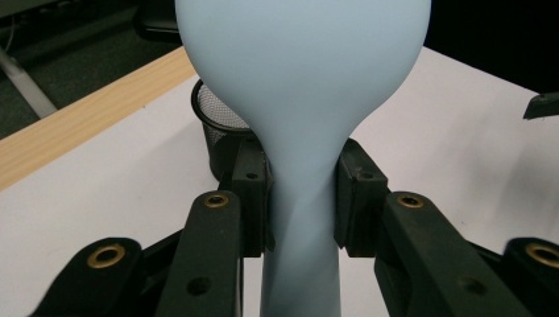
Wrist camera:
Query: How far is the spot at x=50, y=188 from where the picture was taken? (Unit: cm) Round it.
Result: 30 centimeters
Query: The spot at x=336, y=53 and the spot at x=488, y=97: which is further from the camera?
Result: the spot at x=488, y=97
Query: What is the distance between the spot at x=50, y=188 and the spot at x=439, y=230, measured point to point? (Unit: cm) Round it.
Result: 36 centimeters
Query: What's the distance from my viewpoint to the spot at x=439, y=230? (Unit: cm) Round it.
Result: 6 centimeters
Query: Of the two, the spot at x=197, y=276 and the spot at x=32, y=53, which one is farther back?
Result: the spot at x=32, y=53
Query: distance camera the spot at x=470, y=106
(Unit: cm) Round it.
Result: 40 centimeters
